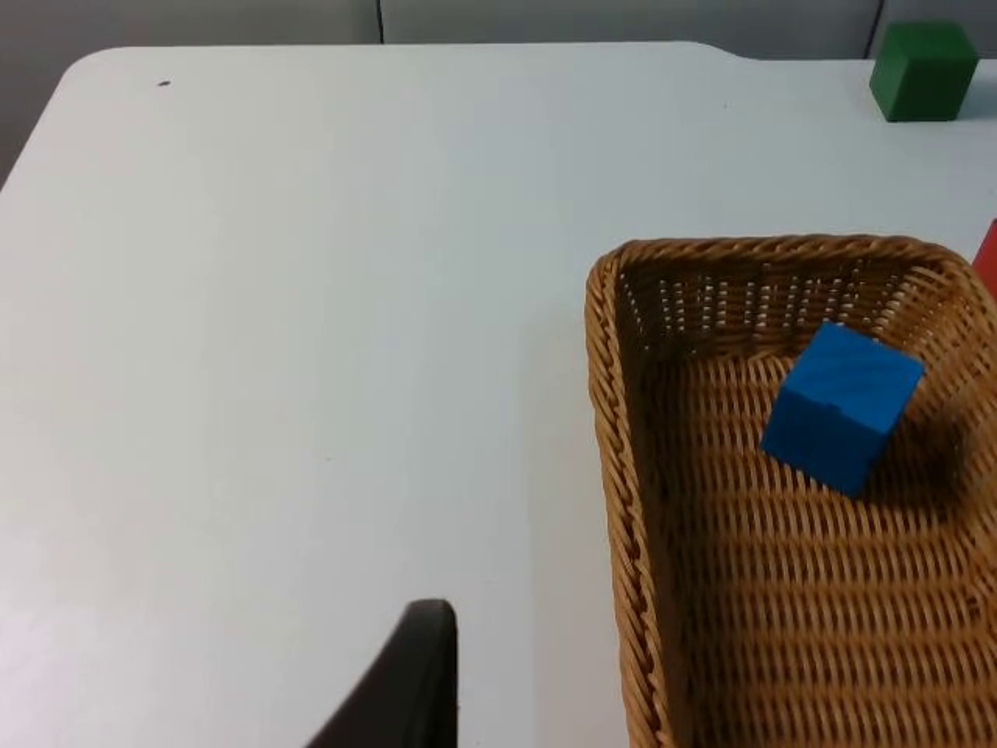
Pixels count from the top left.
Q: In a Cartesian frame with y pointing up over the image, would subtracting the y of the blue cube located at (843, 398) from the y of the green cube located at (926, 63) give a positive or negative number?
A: Positive.
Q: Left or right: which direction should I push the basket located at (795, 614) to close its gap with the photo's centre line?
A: Left.
